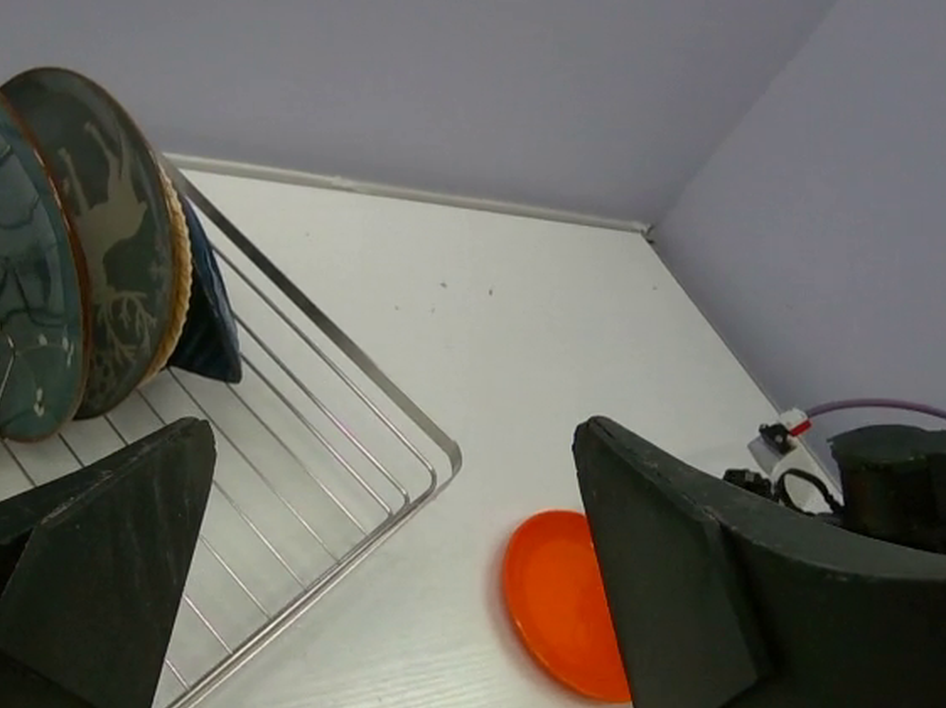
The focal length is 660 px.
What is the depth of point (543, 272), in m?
0.83
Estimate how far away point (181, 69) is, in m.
0.65
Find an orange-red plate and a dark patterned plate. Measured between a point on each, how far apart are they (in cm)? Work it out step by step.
Orange-red plate: at (552, 579), depth: about 52.1 cm
Dark patterned plate: at (102, 159), depth: about 37.6 cm
Difference in the image plane: about 40.8 cm
Depth difference = 52.1 - 37.6 = 14.5 cm
Distance = sqrt(difference in the image plane^2 + depth difference^2) = sqrt(40.8^2 + 14.5^2) = 43.3 cm
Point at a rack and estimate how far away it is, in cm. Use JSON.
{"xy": [331, 457], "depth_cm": 51.7}
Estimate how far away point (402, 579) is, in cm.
47.3
